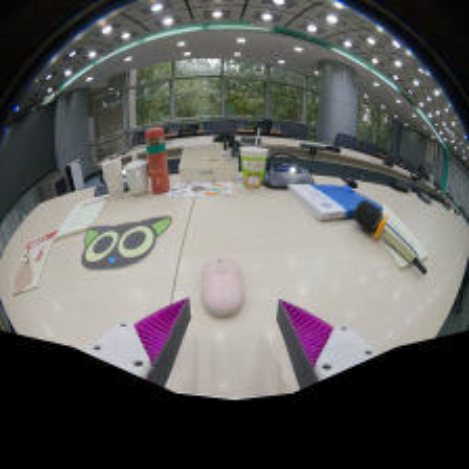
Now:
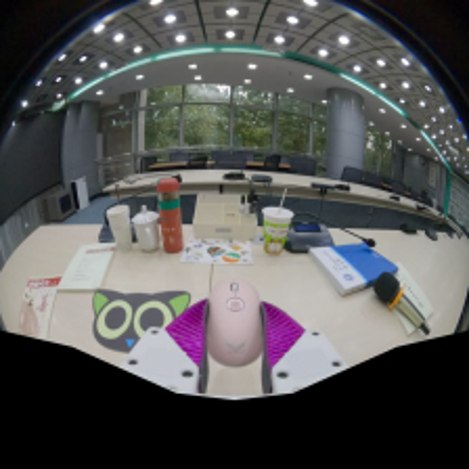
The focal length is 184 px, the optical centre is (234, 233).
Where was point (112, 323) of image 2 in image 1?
[99, 249]
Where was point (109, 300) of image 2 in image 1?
[99, 233]
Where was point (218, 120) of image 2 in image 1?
[210, 93]
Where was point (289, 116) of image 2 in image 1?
[283, 87]
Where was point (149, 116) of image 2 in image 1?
[140, 94]
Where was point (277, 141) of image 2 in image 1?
[270, 111]
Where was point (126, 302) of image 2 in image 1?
[114, 231]
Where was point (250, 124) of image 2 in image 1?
[242, 95]
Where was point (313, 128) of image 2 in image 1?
[306, 98]
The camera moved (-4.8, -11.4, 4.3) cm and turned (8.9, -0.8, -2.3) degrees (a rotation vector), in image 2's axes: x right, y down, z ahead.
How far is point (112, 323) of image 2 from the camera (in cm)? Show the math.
Same point in image 1: (99, 249)
Lens distortion: too large to triangulate
Depth by eye ≈ 28.0 cm
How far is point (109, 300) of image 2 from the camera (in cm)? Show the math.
Same point in image 1: (99, 233)
Lens distortion: too large to triangulate
Depth by eye ≈ 33.4 cm
